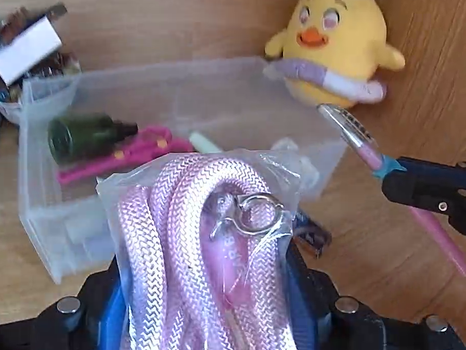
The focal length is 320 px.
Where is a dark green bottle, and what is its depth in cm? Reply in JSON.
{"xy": [76, 137], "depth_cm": 25.3}
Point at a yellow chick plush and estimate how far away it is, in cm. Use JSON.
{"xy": [332, 47], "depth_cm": 34.7}
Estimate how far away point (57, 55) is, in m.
0.318
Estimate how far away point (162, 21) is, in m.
0.377
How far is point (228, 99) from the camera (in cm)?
36.6
